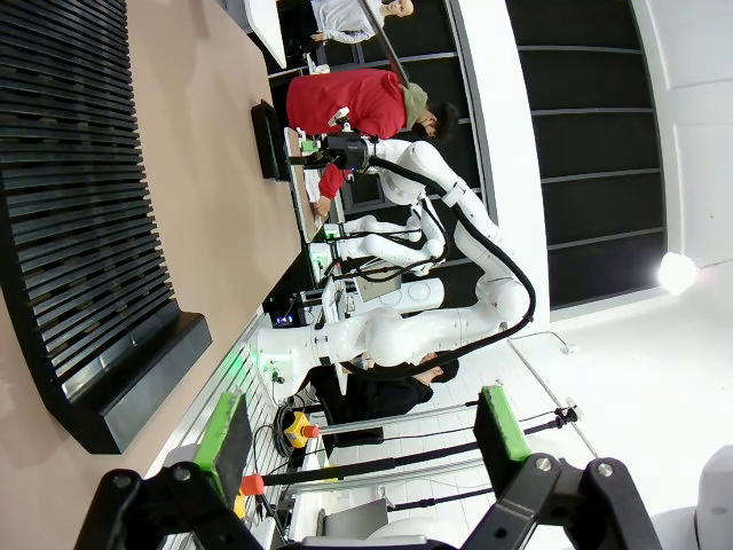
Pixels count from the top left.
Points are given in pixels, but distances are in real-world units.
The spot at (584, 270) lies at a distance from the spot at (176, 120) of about 5.77 m.
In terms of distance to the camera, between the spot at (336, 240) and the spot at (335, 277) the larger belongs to the spot at (335, 277).
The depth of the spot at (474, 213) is 0.95 m.
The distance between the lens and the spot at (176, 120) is 0.45 m.
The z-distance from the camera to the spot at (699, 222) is 4.24 m.
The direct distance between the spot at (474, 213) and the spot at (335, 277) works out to 1.76 m.
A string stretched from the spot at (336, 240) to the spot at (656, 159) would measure 5.08 m.
